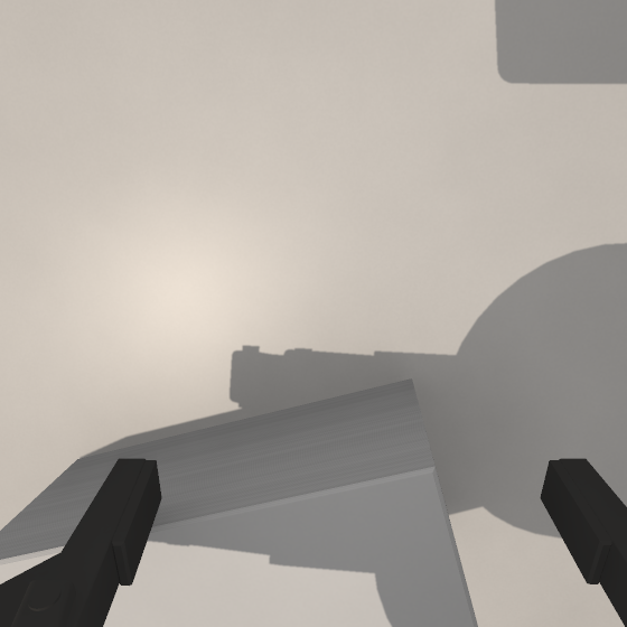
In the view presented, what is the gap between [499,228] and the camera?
5.53 inches

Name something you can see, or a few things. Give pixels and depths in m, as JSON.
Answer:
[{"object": "block", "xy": [278, 522], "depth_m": 0.107}]

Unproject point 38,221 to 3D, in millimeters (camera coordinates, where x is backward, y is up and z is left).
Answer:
(-152, 27, 79)

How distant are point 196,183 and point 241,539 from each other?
92 mm

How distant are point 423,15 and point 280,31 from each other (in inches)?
1.42

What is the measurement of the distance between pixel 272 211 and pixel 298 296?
0.97 inches

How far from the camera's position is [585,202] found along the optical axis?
13.7 cm

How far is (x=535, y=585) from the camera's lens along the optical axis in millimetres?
163

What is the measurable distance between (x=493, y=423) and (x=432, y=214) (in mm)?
63

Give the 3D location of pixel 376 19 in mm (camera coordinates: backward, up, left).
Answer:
(-132, 74, -16)

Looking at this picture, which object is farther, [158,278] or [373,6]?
[158,278]

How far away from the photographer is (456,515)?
0.160 metres

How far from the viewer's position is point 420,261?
0.473ft

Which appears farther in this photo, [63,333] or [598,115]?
[63,333]

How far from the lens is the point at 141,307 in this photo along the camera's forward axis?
0.155 metres

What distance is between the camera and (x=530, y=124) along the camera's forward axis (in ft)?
0.440

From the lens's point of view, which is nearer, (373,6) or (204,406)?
(373,6)

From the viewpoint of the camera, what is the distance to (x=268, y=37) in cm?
13.5
